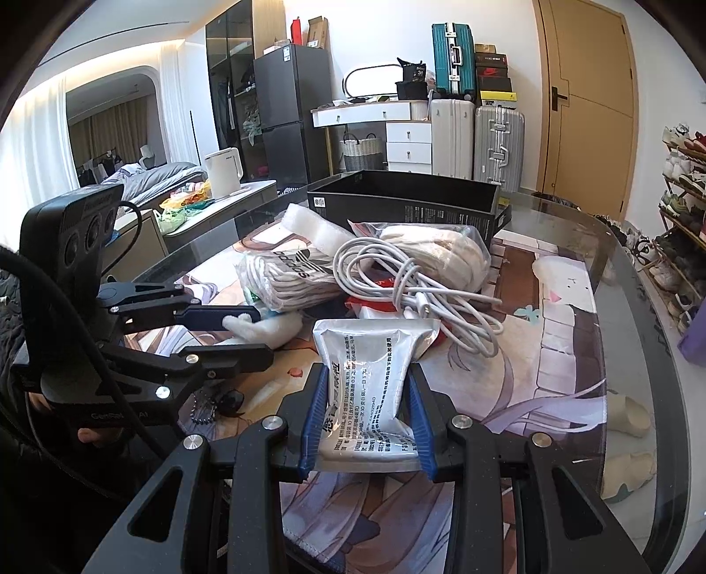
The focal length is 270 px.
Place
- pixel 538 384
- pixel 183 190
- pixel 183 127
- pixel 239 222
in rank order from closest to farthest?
1. pixel 538 384
2. pixel 239 222
3. pixel 183 190
4. pixel 183 127

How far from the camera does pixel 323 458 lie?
0.302 feet

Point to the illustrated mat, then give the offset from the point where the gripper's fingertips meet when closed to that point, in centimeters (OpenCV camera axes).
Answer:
(551, 344), offset (14.2, -0.7, 4.3)

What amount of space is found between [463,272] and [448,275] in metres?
0.01

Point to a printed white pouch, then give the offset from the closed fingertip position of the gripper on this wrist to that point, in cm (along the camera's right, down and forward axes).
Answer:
(372, 379), offset (0.2, -0.3, -1.0)

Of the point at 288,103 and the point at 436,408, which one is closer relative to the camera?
the point at 436,408

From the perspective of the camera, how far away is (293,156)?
6.921 feet

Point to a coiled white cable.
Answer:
(397,273)

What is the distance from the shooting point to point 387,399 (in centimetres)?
10.9

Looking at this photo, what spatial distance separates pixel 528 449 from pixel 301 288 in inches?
6.49

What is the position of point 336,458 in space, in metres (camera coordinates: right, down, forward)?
(-0.012, 0.058, 0.091)

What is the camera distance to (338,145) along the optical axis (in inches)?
84.00

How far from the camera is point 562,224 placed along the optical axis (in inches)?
14.92

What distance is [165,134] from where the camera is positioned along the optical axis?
231.4 centimetres

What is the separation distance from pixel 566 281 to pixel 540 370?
0.462 ft

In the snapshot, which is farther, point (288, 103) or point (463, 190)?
point (288, 103)

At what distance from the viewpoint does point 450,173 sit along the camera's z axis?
5.656 feet

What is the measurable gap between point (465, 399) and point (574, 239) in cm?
36.3

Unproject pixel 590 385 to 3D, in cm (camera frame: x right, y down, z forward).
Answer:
(15.9, 5.7, 13.7)

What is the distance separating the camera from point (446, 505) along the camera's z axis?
10.0cm
